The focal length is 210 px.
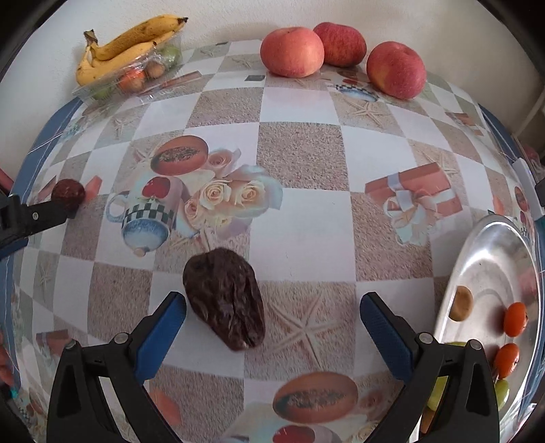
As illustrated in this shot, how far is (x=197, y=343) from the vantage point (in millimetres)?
108

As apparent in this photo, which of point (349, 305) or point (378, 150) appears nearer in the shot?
point (349, 305)

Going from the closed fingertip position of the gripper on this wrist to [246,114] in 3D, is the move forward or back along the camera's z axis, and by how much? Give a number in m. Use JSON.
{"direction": "forward", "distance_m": 0.030}

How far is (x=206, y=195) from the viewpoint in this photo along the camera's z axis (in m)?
0.137

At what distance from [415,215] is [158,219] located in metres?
0.188

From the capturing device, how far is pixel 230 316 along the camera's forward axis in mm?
93

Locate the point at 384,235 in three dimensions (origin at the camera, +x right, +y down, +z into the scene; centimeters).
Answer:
(7.6, 0.1, 12.7)

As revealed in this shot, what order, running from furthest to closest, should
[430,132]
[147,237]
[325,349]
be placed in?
[430,132], [147,237], [325,349]

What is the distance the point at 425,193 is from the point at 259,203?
0.132 metres

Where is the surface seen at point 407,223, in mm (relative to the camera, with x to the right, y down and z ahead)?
(99, -8, 128)

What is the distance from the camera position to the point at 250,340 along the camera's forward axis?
0.314 feet

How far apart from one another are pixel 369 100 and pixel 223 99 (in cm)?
14.9

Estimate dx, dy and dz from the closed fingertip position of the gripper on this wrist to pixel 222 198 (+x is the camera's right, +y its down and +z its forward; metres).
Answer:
(-0.034, -0.061, 0.007)

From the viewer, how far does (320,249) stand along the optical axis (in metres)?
0.125

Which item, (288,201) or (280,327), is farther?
(288,201)

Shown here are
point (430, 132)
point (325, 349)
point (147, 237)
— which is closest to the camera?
point (325, 349)

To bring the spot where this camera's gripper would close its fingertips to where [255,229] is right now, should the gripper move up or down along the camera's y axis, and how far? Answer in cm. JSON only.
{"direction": "up", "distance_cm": 3.9}

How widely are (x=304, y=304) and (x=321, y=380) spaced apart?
5.0cm

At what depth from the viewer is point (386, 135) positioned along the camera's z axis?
14.9 cm

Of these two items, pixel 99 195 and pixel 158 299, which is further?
pixel 99 195

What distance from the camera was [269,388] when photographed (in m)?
0.099

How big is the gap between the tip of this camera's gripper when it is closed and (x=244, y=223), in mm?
47

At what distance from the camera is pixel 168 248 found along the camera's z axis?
0.418 feet

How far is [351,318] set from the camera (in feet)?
0.367

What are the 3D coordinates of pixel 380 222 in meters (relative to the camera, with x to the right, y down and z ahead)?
(0.075, -0.008, 0.129)

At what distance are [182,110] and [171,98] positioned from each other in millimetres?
39

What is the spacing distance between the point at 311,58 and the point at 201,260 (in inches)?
8.49
